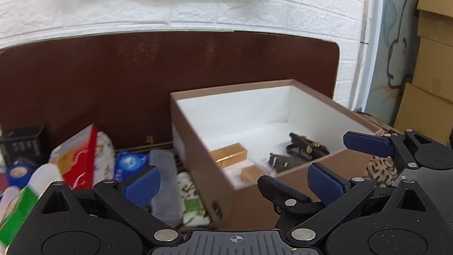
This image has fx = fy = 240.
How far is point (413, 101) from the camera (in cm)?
101.9
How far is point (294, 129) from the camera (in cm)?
57.6
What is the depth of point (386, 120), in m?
1.11
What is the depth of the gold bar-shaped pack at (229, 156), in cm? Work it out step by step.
Actual size ≈ 3.9 cm
Opposite edges: (226, 146), (232, 165)
Apparent size = √((232 - 226)² + (165 - 146)²) = 20 px
Depth = focal length × actual size / apparent size = 240 × 3.9 / 20 = 46.8 cm
